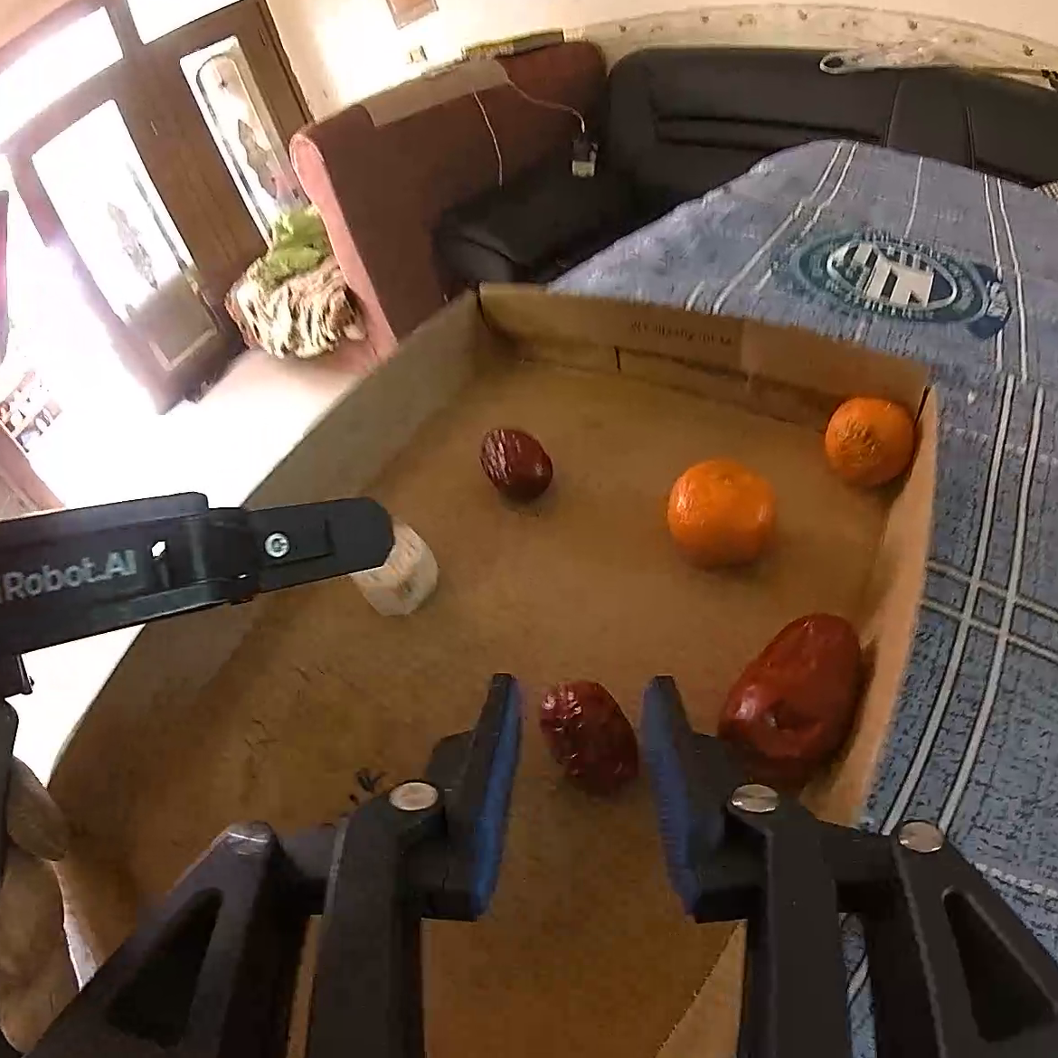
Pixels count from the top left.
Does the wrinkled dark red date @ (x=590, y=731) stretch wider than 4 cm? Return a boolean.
false
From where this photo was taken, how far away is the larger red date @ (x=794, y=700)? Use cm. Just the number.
11.6
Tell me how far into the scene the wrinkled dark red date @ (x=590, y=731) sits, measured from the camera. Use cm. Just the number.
12.8
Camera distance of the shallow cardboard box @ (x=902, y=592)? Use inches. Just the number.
4.9
